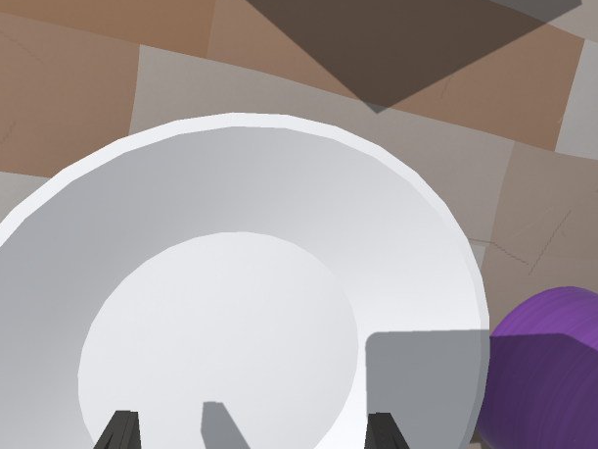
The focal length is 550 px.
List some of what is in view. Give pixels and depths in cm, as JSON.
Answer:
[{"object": "plate", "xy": [214, 304], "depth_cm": 15.1}]

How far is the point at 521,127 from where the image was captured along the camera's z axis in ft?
0.585

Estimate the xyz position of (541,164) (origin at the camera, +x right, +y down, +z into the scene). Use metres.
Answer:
(0.079, -0.020, 0.184)

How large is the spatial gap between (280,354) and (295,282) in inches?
0.86

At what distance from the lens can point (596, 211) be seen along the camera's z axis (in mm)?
197

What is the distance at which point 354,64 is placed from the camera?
154 mm

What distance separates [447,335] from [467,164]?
0.173 feet

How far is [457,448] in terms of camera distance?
0.167 meters

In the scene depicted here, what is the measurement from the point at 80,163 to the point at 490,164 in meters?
0.124

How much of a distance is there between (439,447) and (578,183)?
0.098m

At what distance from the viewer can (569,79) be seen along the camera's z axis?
18.1cm

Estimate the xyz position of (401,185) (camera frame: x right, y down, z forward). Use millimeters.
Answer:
(26, -10, 142)

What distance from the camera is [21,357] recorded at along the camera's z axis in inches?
5.03

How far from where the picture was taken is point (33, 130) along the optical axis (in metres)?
0.129

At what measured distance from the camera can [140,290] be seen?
0.143 m
